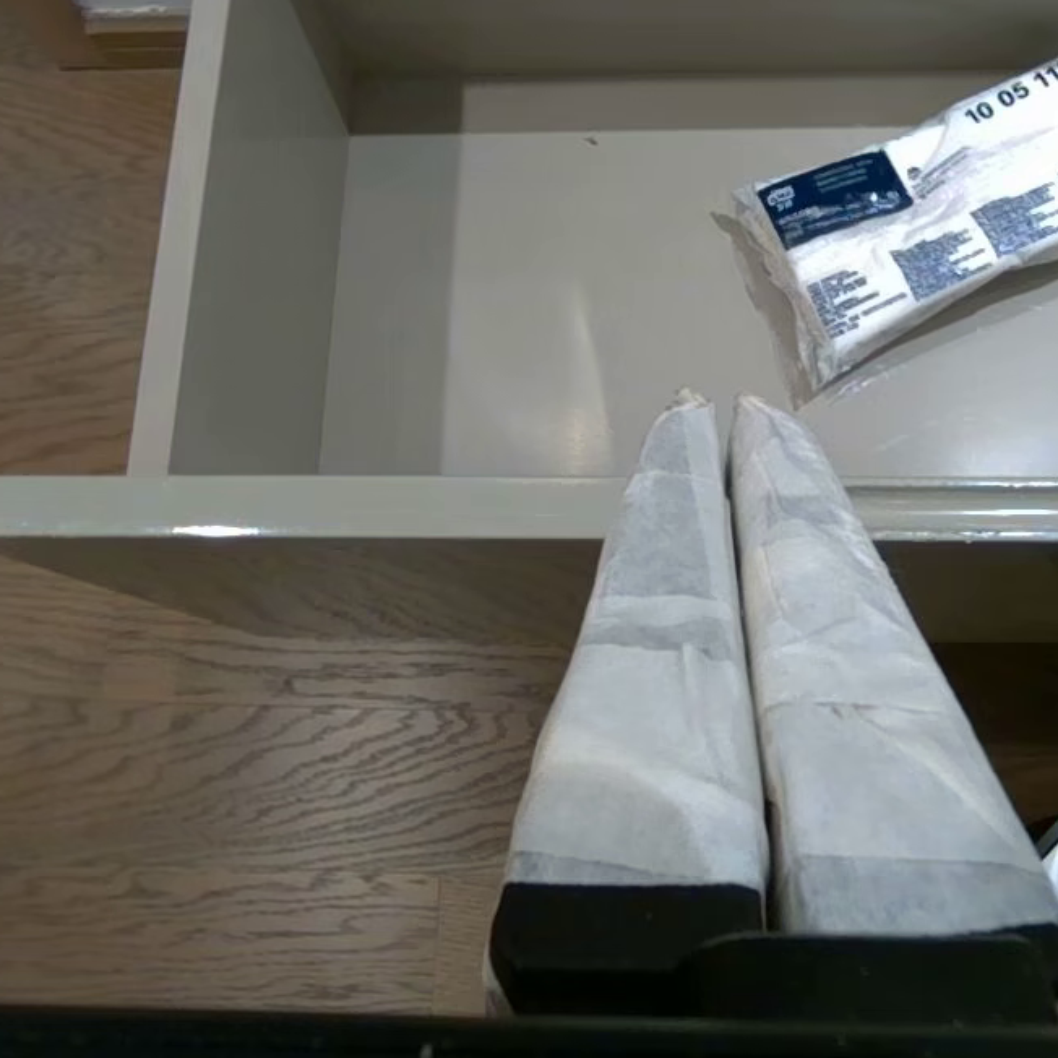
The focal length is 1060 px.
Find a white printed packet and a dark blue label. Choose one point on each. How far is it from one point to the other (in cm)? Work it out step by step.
White printed packet: pixel (1034, 176), depth ≈ 50.3 cm
Dark blue label: pixel (839, 195), depth ≈ 52.5 cm
Gap in the image plane ≈ 8.9 cm
Depth gap = 52.5 − 50.3 = 2.2 cm
Total distance = √(gap in the image plane² + depth gap²) = √(8.9² + 2.2²) = 9.2 cm
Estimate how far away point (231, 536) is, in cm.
31.0
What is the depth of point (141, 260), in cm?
101.6
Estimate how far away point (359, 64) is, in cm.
57.7
